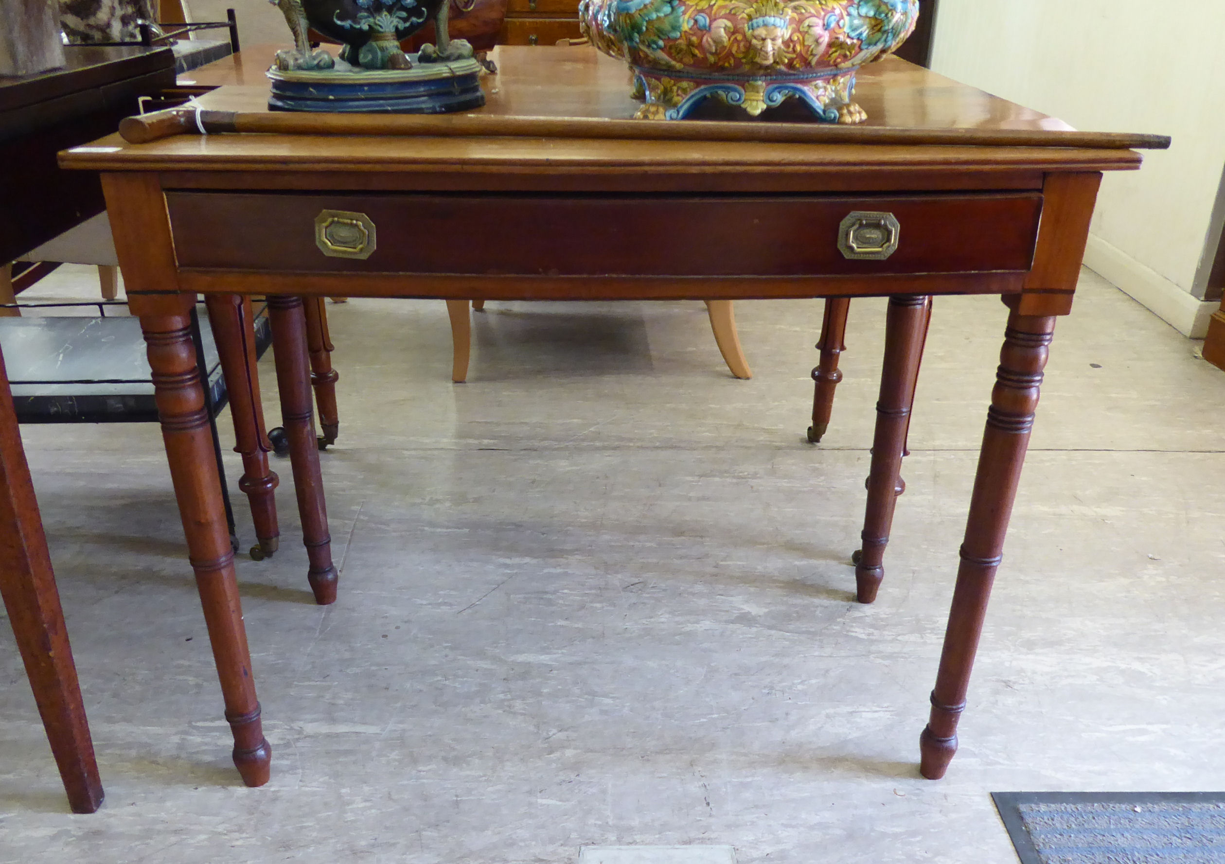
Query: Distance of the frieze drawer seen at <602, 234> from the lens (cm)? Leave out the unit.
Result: 114.3
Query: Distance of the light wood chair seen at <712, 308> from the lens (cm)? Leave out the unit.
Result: 233.5
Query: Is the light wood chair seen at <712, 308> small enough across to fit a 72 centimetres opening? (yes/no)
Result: Yes.
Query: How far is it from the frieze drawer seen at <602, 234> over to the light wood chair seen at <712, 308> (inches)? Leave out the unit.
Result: 47.5
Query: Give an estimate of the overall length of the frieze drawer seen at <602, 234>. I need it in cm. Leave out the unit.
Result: 71.9
